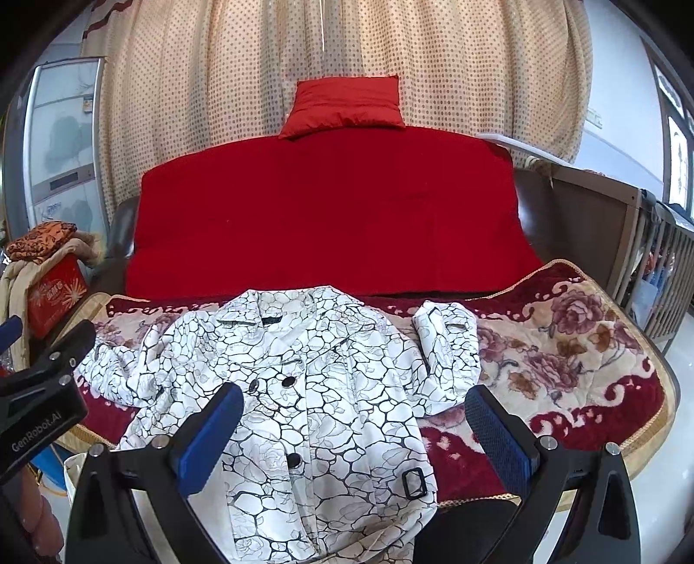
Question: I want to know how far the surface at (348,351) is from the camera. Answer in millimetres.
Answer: 427 millimetres, roughly.

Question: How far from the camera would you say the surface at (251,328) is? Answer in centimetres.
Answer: It's about 51.2 centimetres away.

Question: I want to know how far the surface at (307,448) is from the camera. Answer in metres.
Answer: Depth: 0.303 metres.

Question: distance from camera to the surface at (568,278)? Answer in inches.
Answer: Somewhere near 20.5 inches.

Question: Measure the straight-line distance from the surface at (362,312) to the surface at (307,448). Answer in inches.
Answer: Straight line: 10.5 inches.

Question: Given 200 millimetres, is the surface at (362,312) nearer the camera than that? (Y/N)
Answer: N

